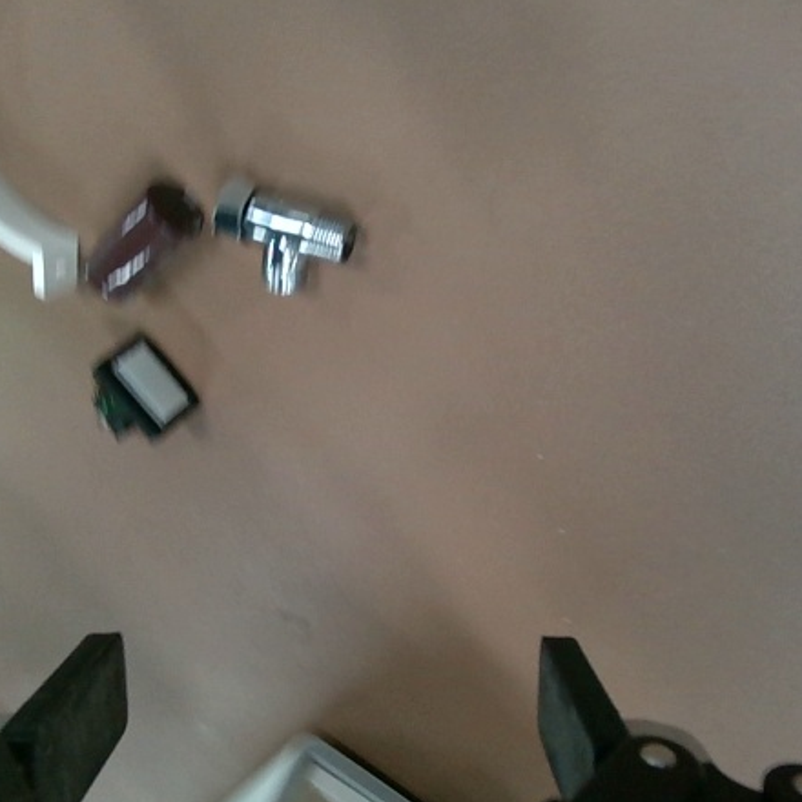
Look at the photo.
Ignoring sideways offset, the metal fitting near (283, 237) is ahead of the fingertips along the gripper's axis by 0.135 meters.
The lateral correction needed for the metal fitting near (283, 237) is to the left.
